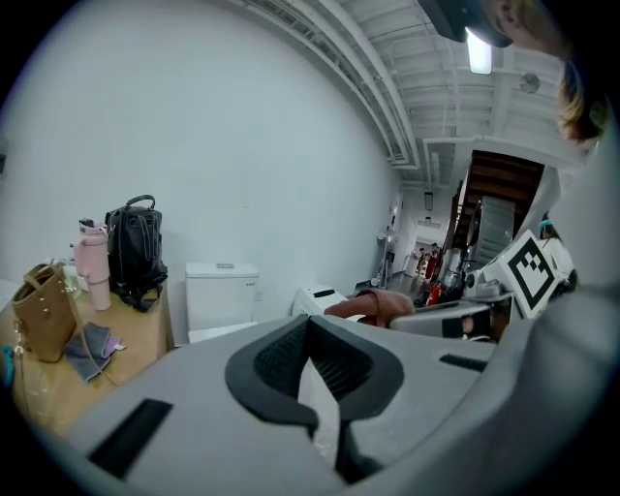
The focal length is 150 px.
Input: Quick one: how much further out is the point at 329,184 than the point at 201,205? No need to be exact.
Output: roughly 63 cm
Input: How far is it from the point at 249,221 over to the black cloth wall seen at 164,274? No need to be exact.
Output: This photo doesn't show any black cloth wall.
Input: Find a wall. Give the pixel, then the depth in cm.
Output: 243,144, 70 cm
